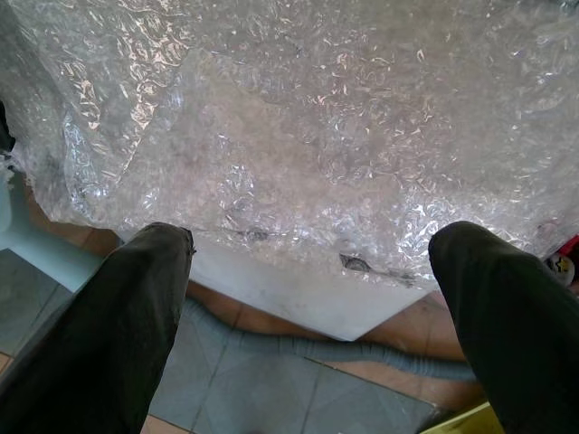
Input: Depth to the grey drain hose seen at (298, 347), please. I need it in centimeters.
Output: Relative to the camera, the grey drain hose seen at (298, 347) sits at a depth of 80.1 cm.
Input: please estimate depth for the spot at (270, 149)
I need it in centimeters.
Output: The range from the camera to the spot at (270, 149) is 14.9 cm.
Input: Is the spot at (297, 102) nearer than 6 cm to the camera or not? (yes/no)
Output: No
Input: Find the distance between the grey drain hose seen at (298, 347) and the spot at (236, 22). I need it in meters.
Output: A straight line from the grey drain hose seen at (298, 347) to the spot at (236, 22) would be 0.774 m long.
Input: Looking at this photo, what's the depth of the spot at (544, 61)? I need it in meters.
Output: In this image, the depth of the spot at (544, 61) is roughly 0.105 m.
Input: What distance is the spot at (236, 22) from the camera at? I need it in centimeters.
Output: The range from the camera to the spot at (236, 22) is 11.7 cm.
